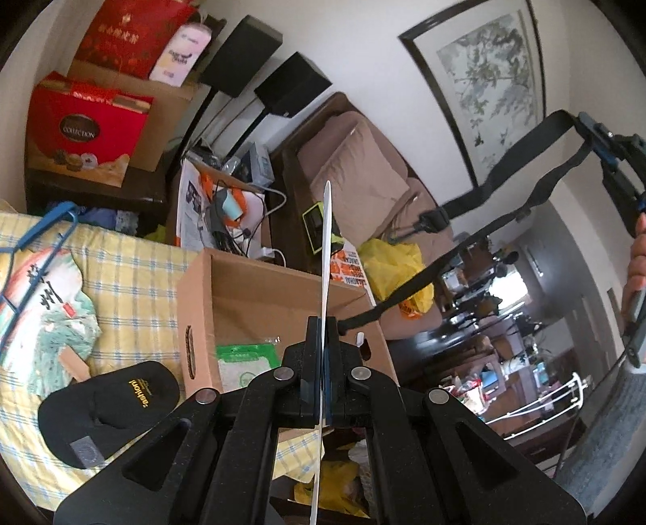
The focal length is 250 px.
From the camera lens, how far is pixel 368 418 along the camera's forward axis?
0.066 metres

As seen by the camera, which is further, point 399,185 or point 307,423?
point 399,185

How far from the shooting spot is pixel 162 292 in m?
0.318

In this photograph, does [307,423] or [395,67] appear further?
[395,67]

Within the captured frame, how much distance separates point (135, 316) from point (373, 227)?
116.0 centimetres

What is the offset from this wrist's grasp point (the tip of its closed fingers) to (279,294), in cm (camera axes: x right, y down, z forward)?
(-7.4, 2.6, 30.9)

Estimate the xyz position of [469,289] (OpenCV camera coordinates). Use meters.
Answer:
(2.037, 0.402, 2.973)

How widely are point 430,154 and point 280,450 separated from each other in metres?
1.647

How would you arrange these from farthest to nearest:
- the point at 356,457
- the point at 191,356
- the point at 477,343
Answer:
the point at 477,343 > the point at 356,457 > the point at 191,356

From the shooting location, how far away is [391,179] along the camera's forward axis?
1.163 m

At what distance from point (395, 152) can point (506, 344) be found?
264.1 cm

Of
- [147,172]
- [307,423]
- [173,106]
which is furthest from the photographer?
[147,172]

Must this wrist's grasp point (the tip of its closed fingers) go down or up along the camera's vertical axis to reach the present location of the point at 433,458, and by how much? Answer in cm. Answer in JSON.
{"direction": "down", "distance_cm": 1.9}

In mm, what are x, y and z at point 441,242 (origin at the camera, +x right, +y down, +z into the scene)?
(990, -150, 1889)

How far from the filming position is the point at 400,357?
2.357 m

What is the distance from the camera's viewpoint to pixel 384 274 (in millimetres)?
1195

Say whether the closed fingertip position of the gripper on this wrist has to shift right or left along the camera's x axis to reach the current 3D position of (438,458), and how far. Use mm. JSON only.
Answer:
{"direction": "right", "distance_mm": 31}

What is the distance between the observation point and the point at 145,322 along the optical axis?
0.275 m

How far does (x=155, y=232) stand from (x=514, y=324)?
11.338 ft

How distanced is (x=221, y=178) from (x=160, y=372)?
648 mm

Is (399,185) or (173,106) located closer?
(173,106)

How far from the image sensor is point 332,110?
0.963 meters

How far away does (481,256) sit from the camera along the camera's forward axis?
2648 mm

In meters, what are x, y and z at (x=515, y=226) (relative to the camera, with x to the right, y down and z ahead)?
(2.987, -0.521, 2.950)

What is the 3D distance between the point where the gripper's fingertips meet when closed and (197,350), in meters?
0.189

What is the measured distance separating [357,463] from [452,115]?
72.27 inches

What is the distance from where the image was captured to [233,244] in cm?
72.9
